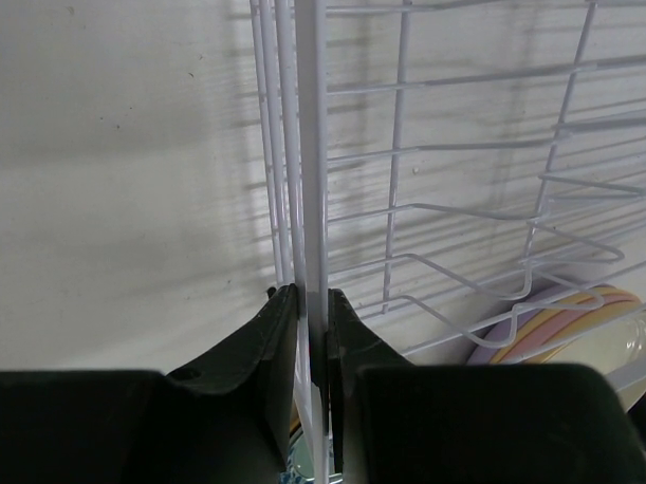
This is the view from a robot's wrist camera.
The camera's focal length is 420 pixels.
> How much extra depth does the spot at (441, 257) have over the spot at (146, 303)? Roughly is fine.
Looks like 8 centimetres.
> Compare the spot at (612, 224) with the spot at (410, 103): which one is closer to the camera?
The spot at (410, 103) is the nearer one.
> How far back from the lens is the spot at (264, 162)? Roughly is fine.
It's about 20 centimetres away.
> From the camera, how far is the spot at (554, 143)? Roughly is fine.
The depth is 27 centimetres.
